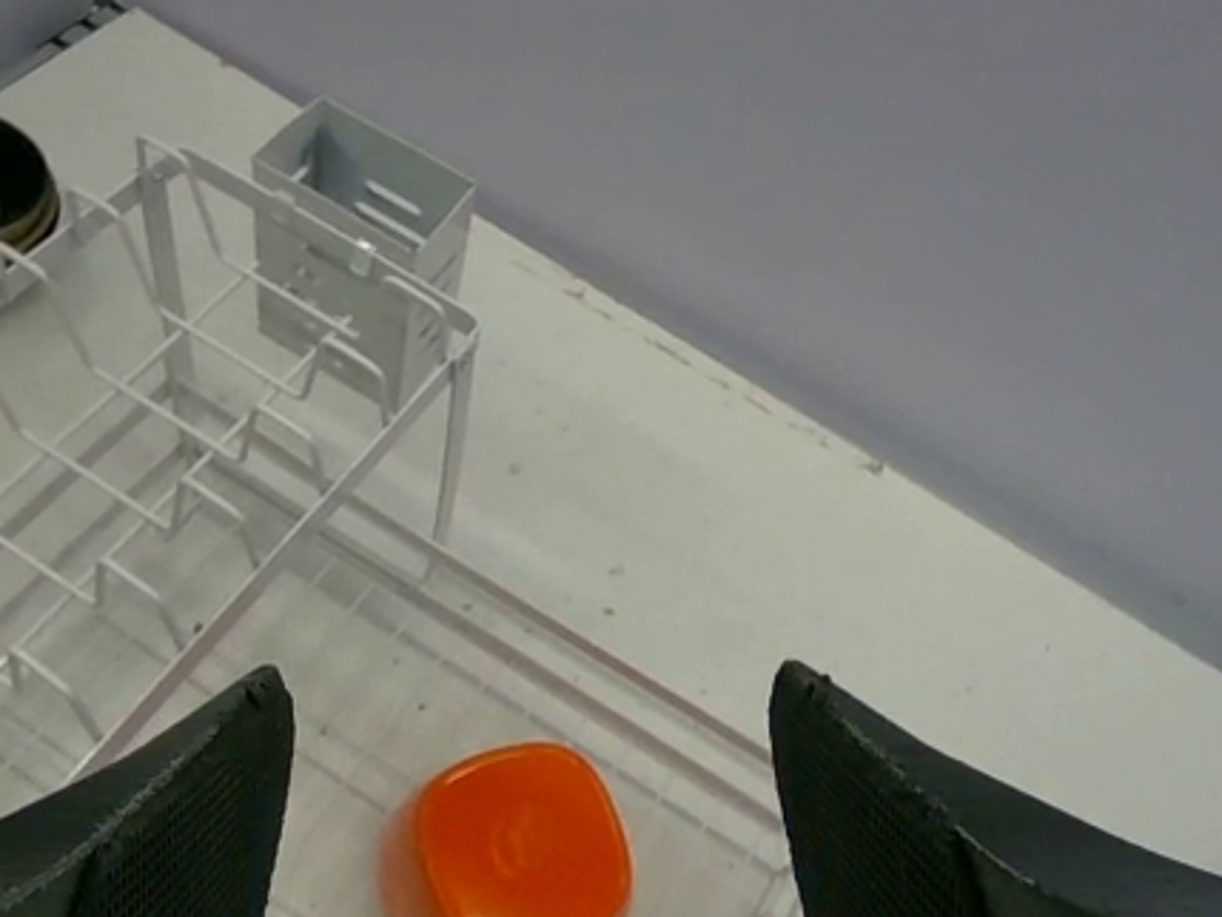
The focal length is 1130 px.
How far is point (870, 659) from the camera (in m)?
0.671
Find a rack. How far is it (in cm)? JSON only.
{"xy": [112, 499], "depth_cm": 64.3}
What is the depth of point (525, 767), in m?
0.479
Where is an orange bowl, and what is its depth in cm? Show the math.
Pixel: (505, 861)
Opposite edges: (386, 906), (628, 852)
Apparent span = √((628 − 386)² + (906 − 852)²) = 248 px
Real span ≈ 10.9 cm
Depth = focal length × real span / apparent span = 1130 × 10.9 / 248 = 49.7 cm
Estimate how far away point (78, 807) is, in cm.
9.4
